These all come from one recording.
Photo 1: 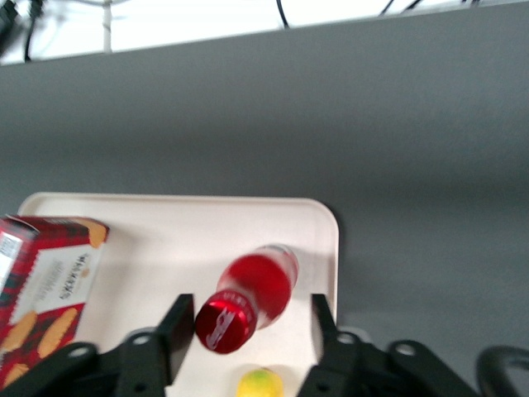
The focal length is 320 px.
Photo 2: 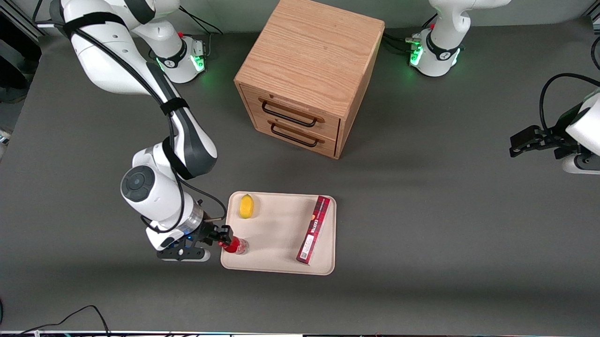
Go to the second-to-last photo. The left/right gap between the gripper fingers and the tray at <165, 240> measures 106 mm left.
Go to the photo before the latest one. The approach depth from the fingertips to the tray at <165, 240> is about 199 mm.
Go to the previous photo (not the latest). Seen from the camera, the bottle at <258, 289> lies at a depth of 178 mm.
